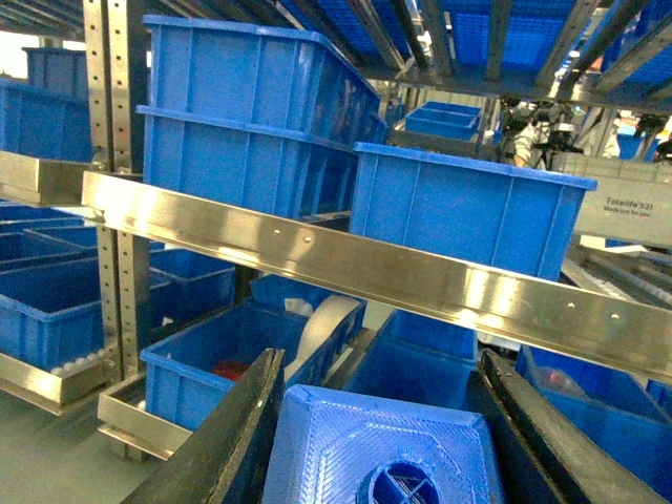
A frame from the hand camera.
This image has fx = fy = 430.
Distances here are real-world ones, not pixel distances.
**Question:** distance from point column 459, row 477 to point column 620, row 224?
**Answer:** 53.3 inches.

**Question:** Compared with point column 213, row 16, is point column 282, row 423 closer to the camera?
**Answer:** Yes.

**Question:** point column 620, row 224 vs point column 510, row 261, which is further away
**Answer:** Point column 620, row 224.

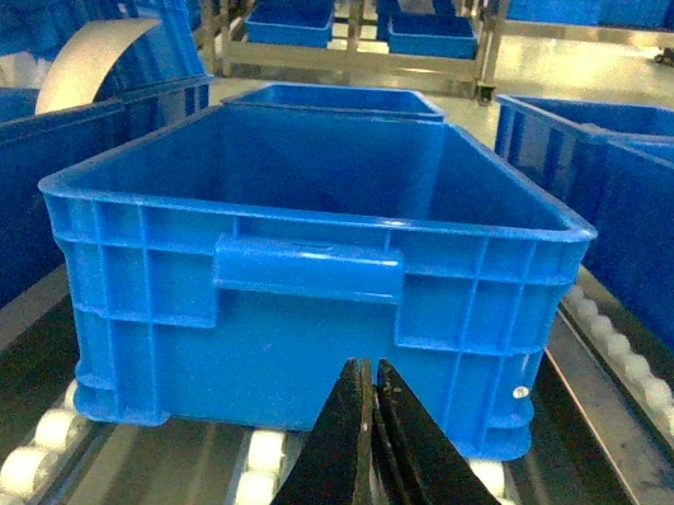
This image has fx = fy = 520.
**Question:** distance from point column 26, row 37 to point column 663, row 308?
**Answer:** 33.7 inches.

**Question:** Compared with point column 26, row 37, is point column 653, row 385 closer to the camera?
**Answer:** Yes.

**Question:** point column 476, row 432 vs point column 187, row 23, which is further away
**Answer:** Point column 187, row 23.

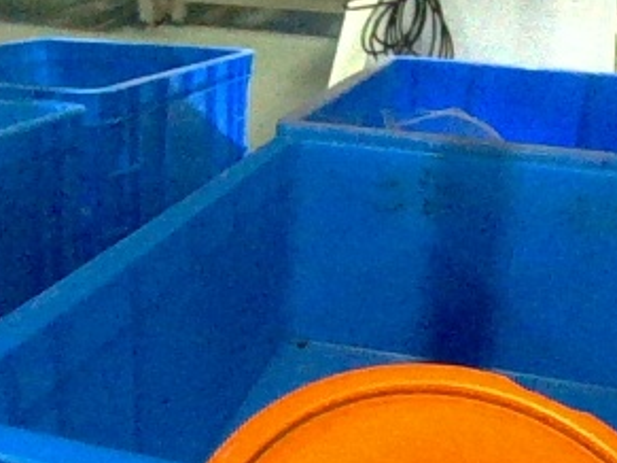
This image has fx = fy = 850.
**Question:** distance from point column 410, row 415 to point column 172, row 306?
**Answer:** 14.1 inches.

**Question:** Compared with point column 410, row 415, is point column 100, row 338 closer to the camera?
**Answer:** No.

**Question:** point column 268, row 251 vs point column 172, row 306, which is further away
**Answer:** Point column 268, row 251.

